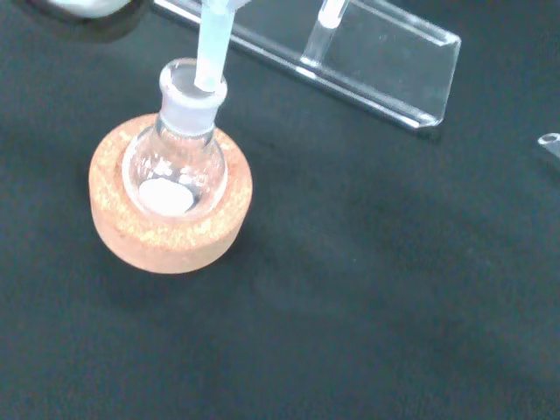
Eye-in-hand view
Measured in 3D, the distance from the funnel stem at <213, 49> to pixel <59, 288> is 13.5 cm.
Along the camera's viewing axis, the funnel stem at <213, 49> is 20.3 cm out.
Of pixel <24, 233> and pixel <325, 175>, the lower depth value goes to pixel <24, 233>.
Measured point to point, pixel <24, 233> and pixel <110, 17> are 15.5 cm apart.
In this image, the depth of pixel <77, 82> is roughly 31.0 cm.
